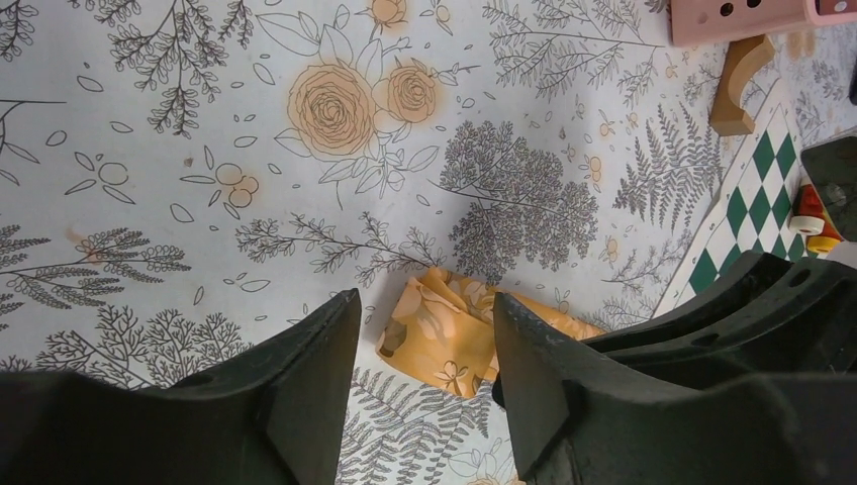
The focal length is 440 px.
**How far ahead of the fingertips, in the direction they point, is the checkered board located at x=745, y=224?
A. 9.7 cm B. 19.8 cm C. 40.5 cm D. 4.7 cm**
B

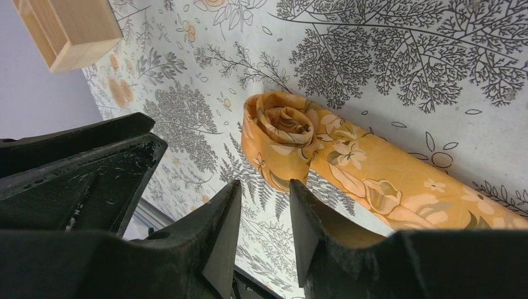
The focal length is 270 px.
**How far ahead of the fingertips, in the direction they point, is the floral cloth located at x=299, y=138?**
2.3 cm

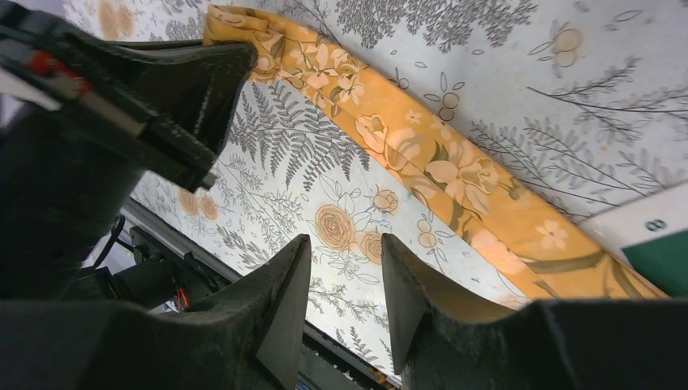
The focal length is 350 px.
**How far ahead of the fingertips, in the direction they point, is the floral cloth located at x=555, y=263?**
0.9 cm

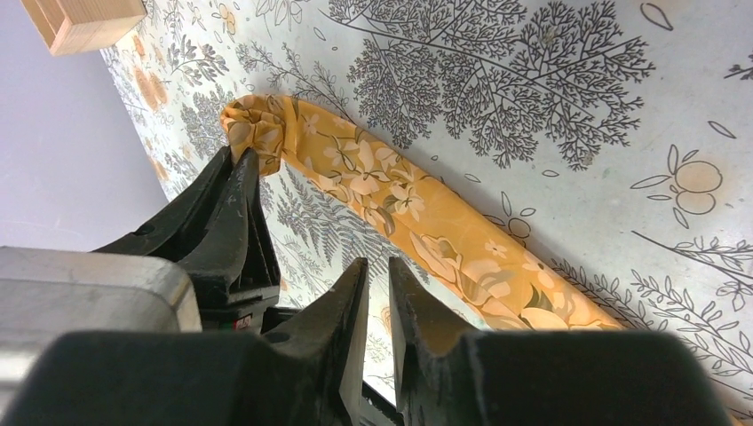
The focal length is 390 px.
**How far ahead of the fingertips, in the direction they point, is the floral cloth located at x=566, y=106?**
2.3 cm

